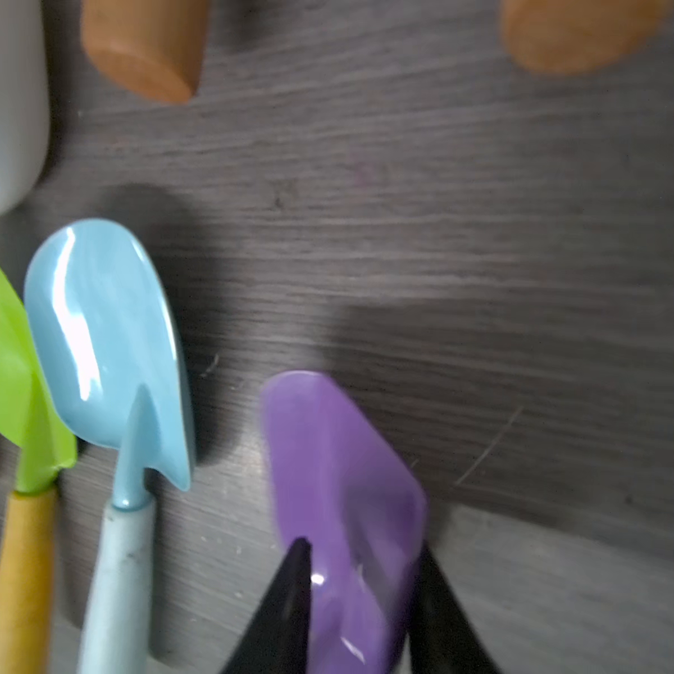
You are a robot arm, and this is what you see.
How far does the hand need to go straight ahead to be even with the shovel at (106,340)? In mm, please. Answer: 56
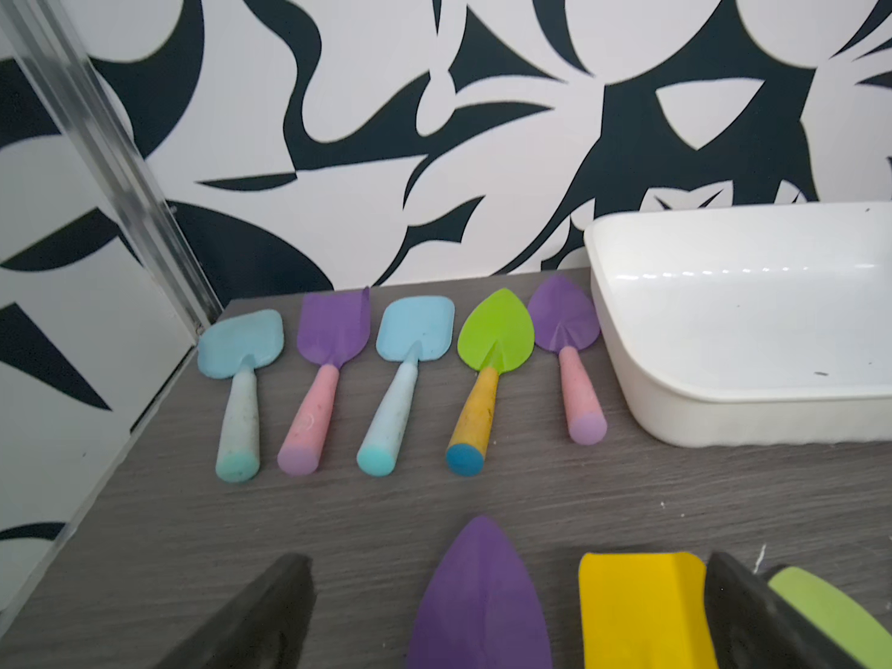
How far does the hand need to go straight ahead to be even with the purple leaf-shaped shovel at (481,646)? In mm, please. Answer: 54
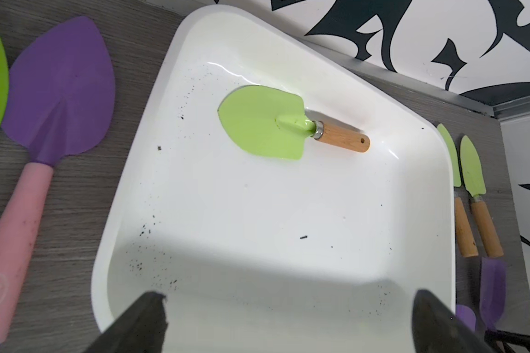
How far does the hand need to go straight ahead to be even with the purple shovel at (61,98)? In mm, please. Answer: 160
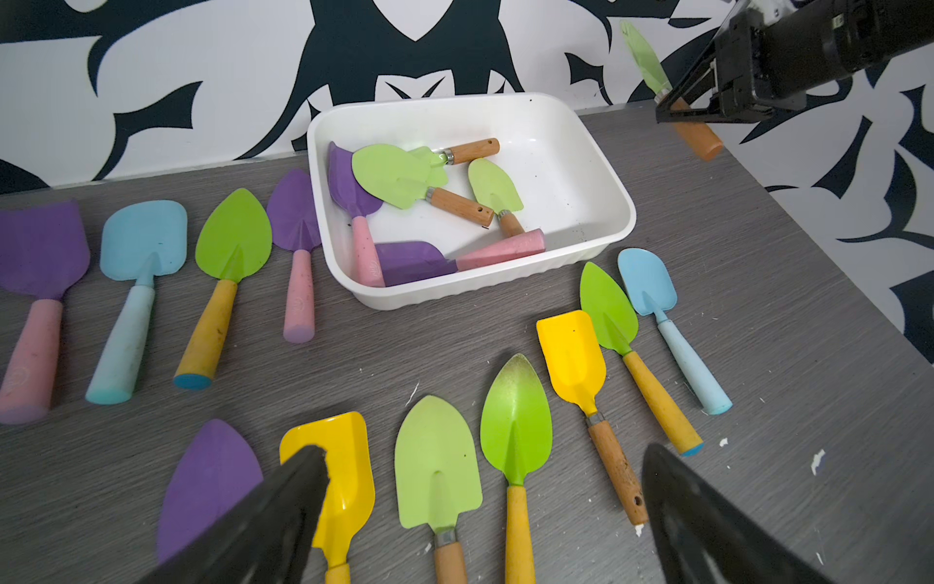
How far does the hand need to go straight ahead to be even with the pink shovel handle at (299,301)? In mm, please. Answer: 212
